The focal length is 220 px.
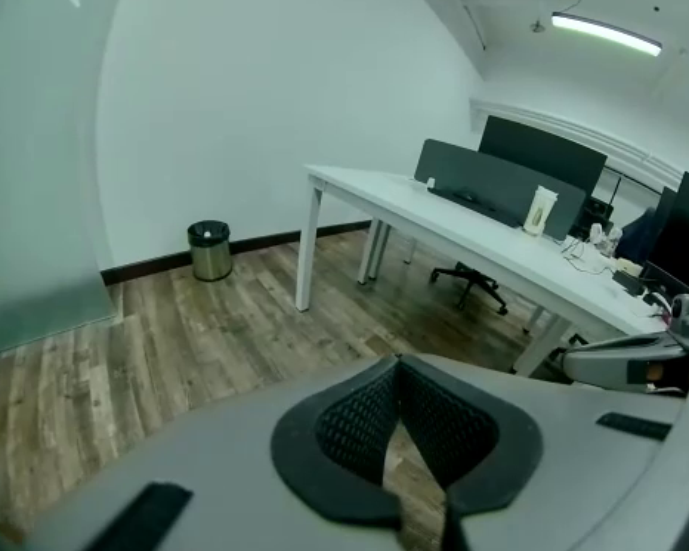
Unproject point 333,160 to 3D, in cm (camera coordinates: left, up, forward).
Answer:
(11.4, 91.2, 166.0)

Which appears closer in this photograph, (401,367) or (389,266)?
(401,367)

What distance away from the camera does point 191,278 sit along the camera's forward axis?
1.29m

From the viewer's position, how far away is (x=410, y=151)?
2.15m

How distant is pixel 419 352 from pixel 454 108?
10.009 ft

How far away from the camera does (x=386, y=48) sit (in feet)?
4.17

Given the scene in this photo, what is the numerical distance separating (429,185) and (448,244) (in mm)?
656

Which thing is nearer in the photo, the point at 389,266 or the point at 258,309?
the point at 258,309

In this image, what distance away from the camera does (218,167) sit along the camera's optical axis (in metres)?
1.19

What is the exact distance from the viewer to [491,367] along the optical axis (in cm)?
104.8

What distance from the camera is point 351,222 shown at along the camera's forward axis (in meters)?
2.19

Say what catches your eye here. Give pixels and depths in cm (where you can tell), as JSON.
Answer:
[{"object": "office chair", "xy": [476, 276]}, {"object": "white wall", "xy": [258, 68], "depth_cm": 96.0}]

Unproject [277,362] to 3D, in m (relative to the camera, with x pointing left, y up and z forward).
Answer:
(0.300, -0.381, 0.975)

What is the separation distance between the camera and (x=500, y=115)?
2.29 metres

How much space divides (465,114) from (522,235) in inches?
121.03

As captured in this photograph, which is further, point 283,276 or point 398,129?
point 398,129

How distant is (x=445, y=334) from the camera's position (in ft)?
4.07

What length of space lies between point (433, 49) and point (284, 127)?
189.5cm
